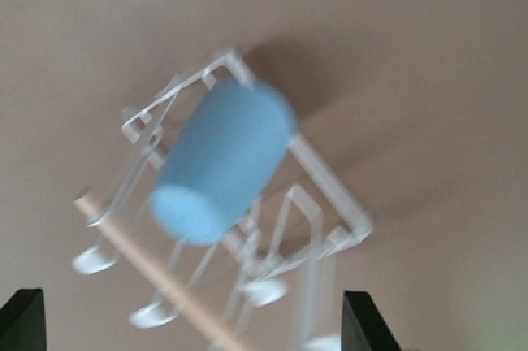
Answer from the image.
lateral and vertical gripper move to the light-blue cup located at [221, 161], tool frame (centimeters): right 1 / up 3
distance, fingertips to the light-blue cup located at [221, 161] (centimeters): 16
